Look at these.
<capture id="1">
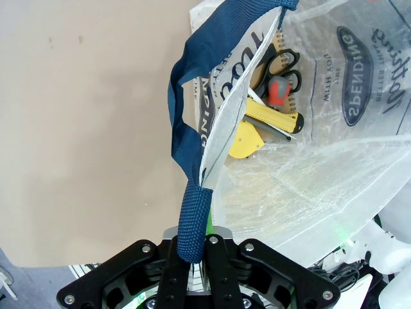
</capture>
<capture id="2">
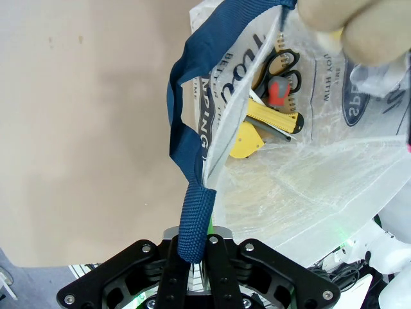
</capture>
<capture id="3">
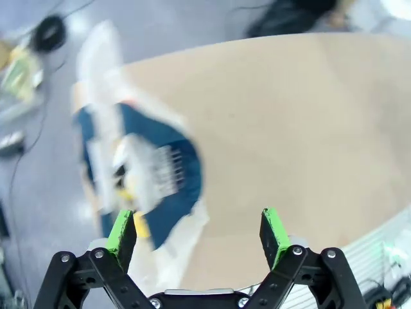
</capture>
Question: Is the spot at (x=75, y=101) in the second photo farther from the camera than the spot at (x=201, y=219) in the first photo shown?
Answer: yes

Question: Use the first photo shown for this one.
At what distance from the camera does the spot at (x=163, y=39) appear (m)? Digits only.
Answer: 0.320

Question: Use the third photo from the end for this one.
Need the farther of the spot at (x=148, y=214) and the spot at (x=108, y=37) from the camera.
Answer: spot at (x=148, y=214)

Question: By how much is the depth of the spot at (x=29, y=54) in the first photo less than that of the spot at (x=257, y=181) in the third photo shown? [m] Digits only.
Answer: 0.232

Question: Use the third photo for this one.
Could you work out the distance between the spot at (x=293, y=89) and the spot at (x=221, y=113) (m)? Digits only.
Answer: 0.193

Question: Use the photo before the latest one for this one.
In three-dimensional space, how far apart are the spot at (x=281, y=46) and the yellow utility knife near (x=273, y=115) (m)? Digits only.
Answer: 0.125

